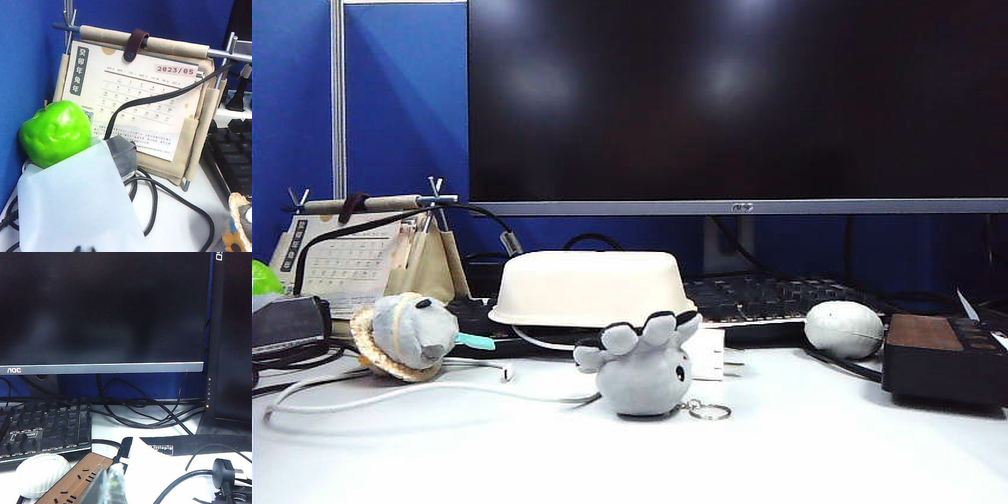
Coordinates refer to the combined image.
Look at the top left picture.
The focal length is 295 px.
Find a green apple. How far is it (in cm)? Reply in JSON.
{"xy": [55, 132], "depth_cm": 31.1}
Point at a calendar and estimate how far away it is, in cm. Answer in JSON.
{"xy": [124, 83], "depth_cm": 35.7}
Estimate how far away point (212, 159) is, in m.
0.37
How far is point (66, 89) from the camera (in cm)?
38.6
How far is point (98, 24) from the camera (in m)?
0.53
